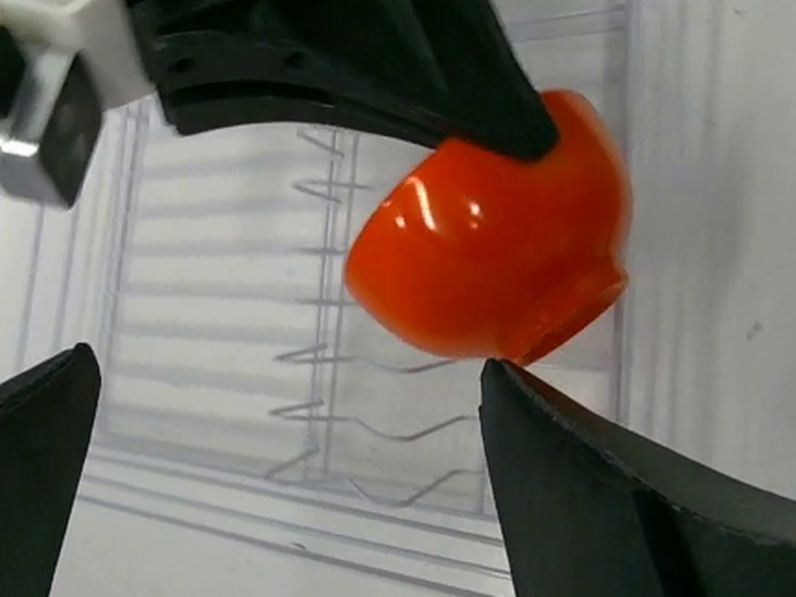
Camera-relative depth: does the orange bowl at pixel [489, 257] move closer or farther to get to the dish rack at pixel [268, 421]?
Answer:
Farther
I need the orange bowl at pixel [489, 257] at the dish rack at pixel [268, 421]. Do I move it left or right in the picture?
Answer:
Left
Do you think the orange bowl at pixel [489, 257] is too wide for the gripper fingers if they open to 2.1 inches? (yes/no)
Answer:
Yes
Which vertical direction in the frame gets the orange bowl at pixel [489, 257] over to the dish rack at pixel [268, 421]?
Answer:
Down
